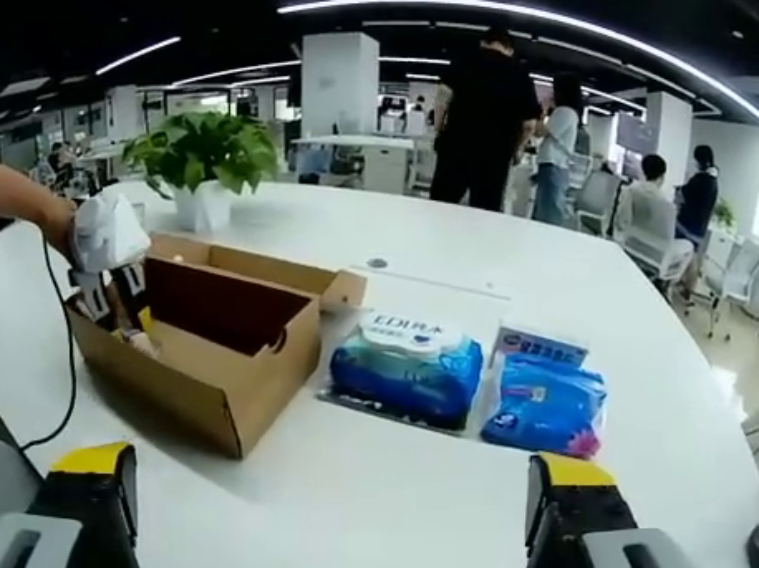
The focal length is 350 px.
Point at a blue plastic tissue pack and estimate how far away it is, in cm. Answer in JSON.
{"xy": [420, 366], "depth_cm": 31.6}
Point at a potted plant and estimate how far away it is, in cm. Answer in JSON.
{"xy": [206, 154], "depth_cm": 70.3}
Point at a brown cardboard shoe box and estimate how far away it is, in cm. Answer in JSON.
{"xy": [236, 333], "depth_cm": 42.6}
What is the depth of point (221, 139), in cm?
71.2
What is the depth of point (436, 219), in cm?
92.8
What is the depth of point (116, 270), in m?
0.350
